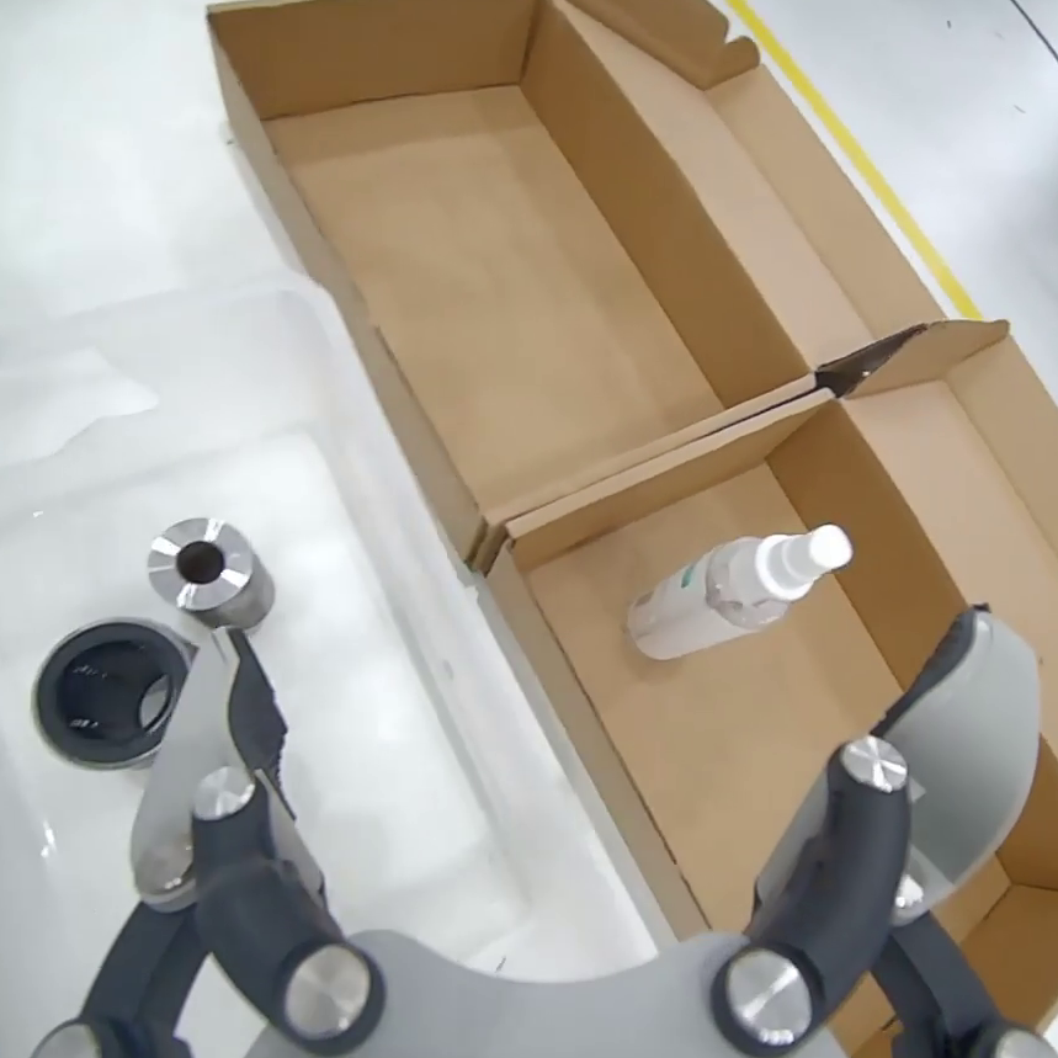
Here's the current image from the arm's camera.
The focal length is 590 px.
### Poking the silver cylinder near <203, 565> so it moves toward the image's vertical centre line: right or left side?
Left.

### For a person facing the camera, which one is on their left, the white bottle near <739, 588> or the silver cylinder near <203, 565>?
The white bottle.

